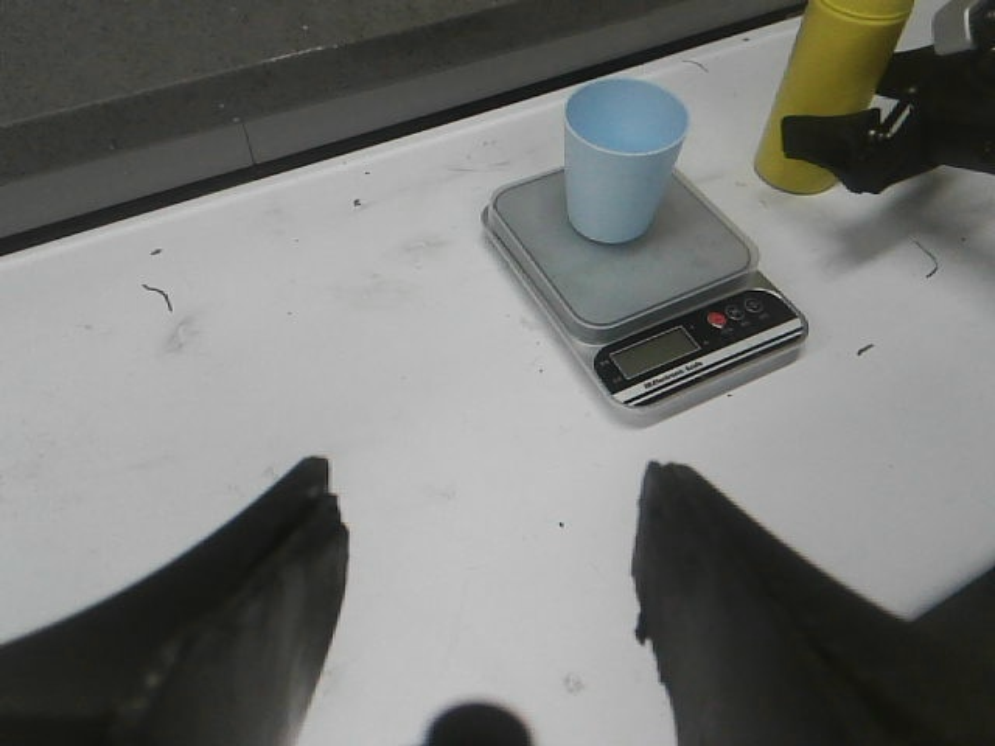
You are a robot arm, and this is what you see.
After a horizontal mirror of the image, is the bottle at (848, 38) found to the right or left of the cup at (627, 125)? left
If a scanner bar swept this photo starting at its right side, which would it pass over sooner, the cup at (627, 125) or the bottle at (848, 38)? the bottle
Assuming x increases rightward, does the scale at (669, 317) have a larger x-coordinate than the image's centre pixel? yes
